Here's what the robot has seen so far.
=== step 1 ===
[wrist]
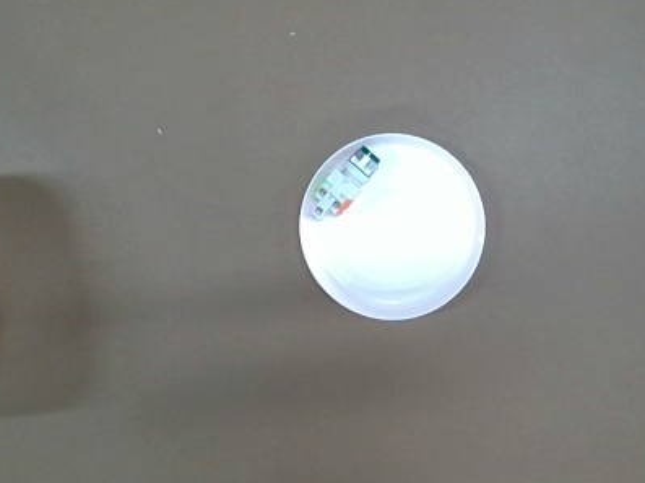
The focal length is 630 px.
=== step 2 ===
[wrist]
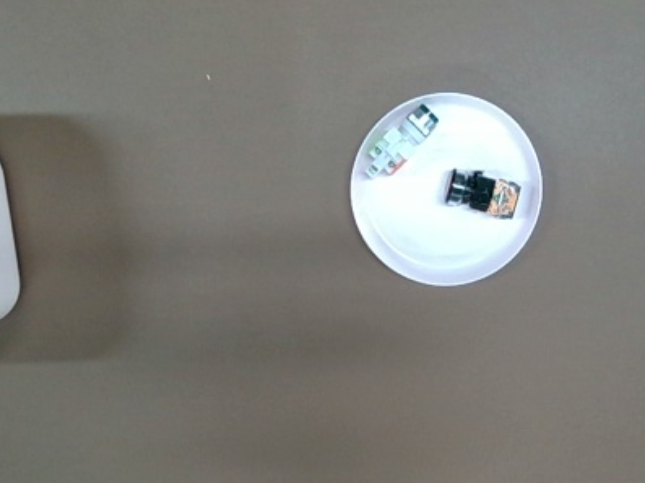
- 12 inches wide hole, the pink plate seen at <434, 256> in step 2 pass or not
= Yes
